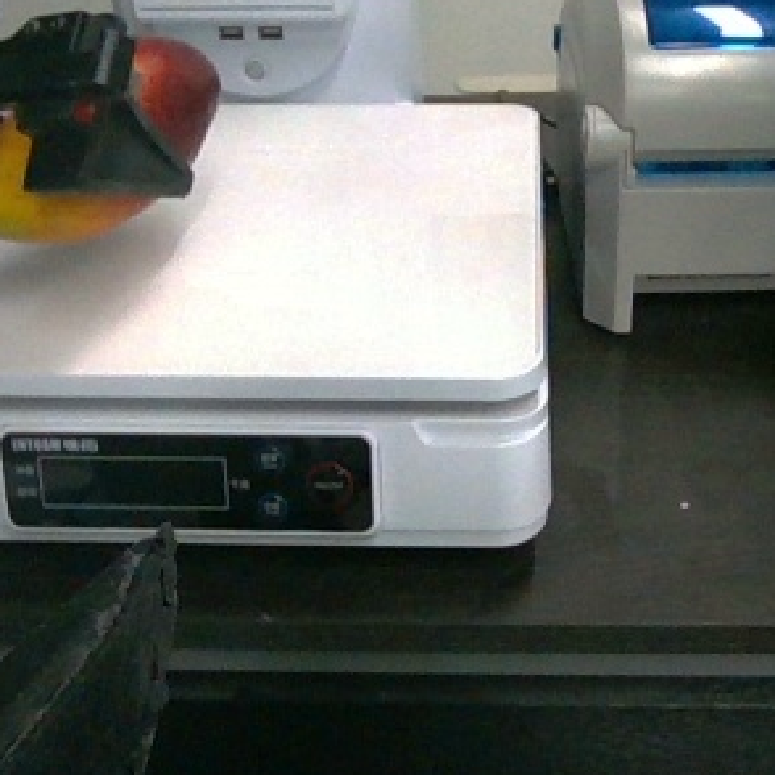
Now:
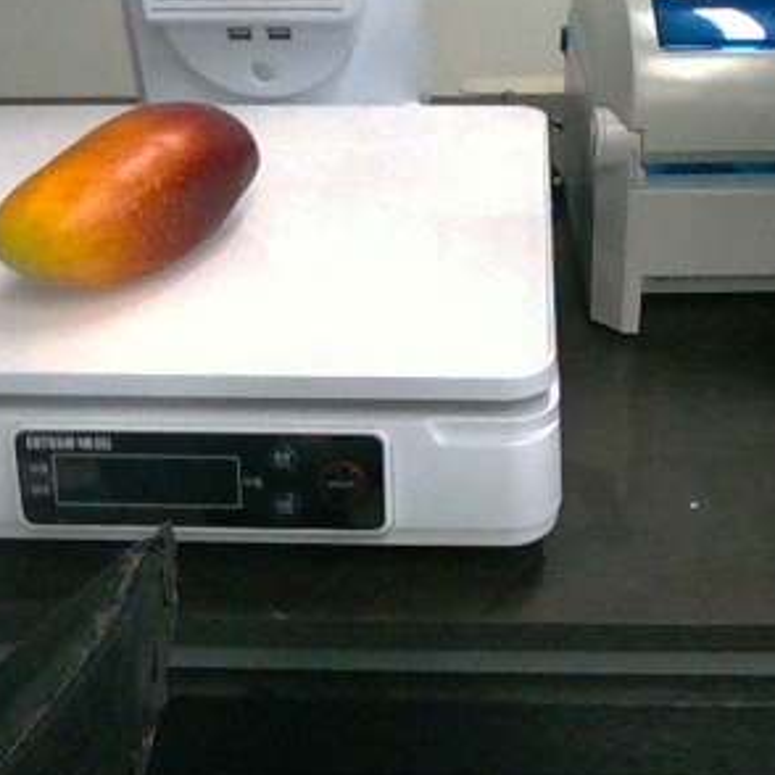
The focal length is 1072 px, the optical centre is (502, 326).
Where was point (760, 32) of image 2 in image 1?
[755, 30]
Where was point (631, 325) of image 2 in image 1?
[623, 325]
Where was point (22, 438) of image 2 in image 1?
[8, 440]
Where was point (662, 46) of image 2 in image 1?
[654, 44]
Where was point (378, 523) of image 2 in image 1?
[365, 524]
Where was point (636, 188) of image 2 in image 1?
[628, 187]
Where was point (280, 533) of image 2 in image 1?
[267, 535]
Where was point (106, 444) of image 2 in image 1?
[92, 445]
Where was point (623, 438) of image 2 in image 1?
[615, 438]
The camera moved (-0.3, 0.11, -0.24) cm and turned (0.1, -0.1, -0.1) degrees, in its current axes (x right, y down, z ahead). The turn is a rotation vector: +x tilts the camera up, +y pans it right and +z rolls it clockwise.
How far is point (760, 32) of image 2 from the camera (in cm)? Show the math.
Same point in image 1: (755, 30)
Lens distortion: small
Without the rotation = (755, 30) rotated by (-0.1, 0.1, 0.1) degrees = (757, 32)
Parallax in x = 757 - 760 = -3 px, too small to triangulate
Estimated depth ≈ 49.6 cm
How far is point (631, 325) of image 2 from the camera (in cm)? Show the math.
Same point in image 1: (623, 325)
Lens distortion: small
Without the rotation = (623, 325) rotated by (-0.1, 0.1, 0.1) degrees = (625, 327)
Parallax in x = 625 - 631 = -6 px, too small to triangulate
Estimated depth ≈ 55.9 cm
